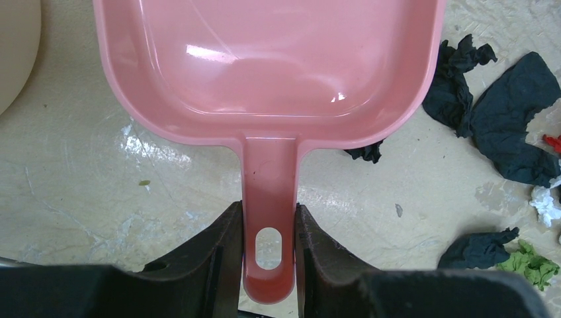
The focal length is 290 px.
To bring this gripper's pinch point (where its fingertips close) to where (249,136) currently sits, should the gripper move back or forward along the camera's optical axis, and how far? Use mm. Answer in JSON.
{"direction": "back", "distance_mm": 29}

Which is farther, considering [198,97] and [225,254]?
[198,97]

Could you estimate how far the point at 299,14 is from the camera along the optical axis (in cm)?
13.9

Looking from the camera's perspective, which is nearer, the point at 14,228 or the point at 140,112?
the point at 140,112

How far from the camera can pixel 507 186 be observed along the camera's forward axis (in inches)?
10.67

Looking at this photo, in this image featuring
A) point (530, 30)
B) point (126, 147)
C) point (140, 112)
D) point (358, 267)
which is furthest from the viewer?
point (530, 30)

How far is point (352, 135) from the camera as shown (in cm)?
12.6

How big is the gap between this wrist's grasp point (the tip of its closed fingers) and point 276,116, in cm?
4.8

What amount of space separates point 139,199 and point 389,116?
0.193 metres

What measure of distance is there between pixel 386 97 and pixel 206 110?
8.9cm

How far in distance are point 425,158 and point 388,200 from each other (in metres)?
0.050

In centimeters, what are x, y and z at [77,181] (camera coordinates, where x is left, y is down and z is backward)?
(15.6, 1.5, -21.1)

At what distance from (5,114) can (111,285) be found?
238 mm

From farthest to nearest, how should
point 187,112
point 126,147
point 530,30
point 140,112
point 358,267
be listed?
1. point 530,30
2. point 126,147
3. point 187,112
4. point 140,112
5. point 358,267

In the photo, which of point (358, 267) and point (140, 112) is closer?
point (358, 267)

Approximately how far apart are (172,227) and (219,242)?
0.162 m

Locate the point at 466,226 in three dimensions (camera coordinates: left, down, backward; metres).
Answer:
(-0.179, 0.064, -0.277)

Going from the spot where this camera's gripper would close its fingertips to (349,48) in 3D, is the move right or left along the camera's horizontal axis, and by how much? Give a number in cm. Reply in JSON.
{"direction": "right", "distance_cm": 4.0}

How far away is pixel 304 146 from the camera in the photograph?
120 millimetres

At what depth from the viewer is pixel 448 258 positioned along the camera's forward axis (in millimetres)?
277

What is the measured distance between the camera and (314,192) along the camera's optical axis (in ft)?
0.796

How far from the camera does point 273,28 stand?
139 millimetres

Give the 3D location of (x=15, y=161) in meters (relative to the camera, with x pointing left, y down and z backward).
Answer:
(0.193, 0.000, -0.201)

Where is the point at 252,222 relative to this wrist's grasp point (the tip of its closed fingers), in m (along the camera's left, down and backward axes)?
(0.007, 0.004, 0.017)

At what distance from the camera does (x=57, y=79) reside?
19.2 cm

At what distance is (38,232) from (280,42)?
0.232 meters

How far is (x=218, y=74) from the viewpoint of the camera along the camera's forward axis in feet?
0.460
